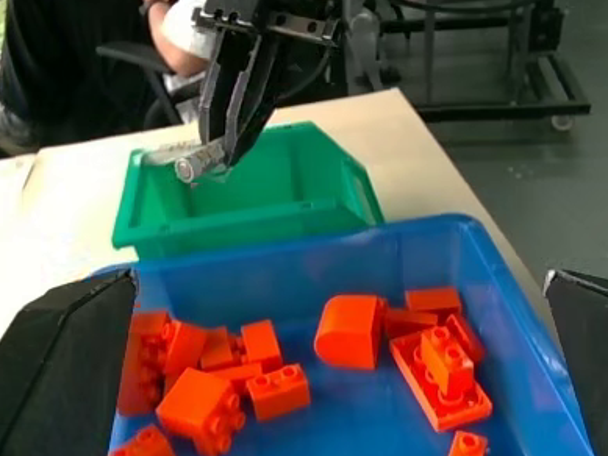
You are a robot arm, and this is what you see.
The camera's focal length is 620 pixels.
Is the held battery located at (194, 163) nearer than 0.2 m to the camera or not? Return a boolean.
False

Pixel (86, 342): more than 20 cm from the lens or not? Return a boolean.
False

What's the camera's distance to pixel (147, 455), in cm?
I'd say 28.9 cm.

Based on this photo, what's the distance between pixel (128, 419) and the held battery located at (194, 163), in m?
They're about 0.143 m apart.

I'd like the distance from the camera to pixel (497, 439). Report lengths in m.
Roughly 0.293 m from the viewpoint.

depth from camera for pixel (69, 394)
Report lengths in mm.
Roughly 71 mm from the viewpoint.

